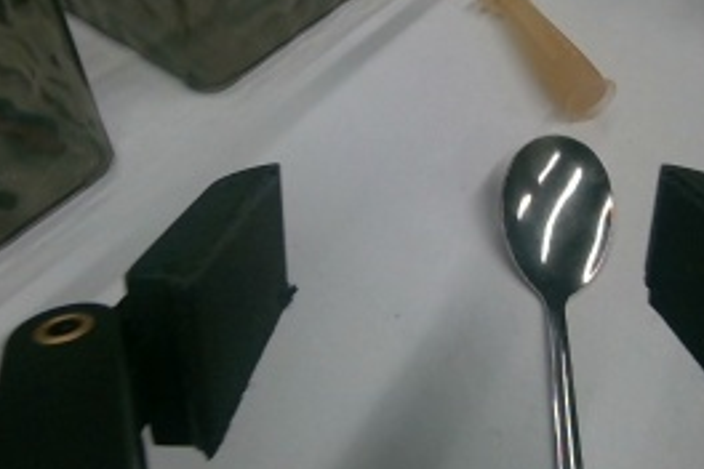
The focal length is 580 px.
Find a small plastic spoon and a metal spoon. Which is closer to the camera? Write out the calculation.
Small plastic spoon: pixel (580, 89), depth ≈ 21.4 cm
Metal spoon: pixel (558, 211), depth ≈ 17.9 cm
Comparison: 17.9 < 21.4
Closer to the camera: metal spoon
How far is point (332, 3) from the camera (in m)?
0.24
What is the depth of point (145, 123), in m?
0.20
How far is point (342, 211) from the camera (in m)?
0.18
